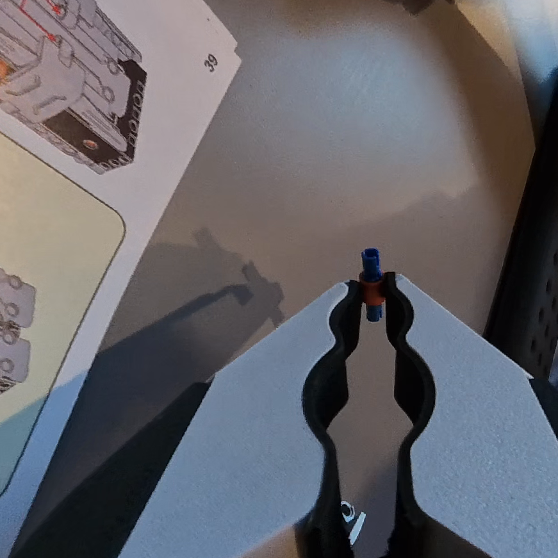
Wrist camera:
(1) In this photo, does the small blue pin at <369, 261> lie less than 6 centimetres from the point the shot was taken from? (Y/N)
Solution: N
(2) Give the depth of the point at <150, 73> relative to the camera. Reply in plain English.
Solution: I'd estimate 13.4 centimetres.
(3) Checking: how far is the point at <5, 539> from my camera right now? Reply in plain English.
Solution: It's about 10.9 centimetres away.
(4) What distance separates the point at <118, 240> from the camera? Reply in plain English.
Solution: I'd say 13.0 centimetres.
